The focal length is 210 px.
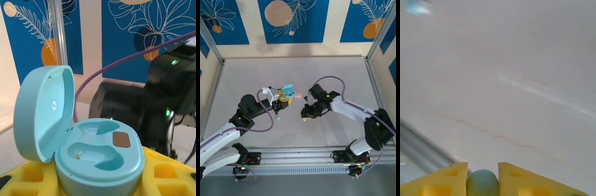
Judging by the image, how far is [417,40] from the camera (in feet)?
0.75

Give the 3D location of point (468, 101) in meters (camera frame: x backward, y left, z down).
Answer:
(-0.218, 0.031, 0.003)

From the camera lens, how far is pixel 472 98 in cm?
21.4

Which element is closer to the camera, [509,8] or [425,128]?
[509,8]

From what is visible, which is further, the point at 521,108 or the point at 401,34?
the point at 401,34

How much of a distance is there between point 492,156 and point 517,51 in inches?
4.69

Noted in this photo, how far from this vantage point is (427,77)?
9.54 inches

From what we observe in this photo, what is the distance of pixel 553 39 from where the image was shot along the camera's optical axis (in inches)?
5.91

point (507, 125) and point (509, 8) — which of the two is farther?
point (507, 125)

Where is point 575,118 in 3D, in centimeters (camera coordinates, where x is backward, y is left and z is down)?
(-16.2, -5.8, 1.5)

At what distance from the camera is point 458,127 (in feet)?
0.80

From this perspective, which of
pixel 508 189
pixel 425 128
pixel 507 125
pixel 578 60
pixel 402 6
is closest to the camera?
pixel 508 189

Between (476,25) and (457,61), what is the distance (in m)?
0.04

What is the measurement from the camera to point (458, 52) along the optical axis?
0.666 ft

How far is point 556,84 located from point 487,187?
0.334 ft

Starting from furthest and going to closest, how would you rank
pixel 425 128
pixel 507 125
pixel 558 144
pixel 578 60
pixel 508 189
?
pixel 425 128
pixel 507 125
pixel 558 144
pixel 578 60
pixel 508 189

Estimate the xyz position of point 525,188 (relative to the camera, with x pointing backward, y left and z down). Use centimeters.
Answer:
(-7.1, -0.9, 3.0)

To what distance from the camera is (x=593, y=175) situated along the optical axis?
0.17 meters

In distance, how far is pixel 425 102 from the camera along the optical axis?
0.863 feet

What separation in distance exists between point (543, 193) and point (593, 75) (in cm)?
10.0

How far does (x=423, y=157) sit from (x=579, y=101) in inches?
10.10

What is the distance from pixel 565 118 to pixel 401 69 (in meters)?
0.21

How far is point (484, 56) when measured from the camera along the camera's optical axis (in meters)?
0.19
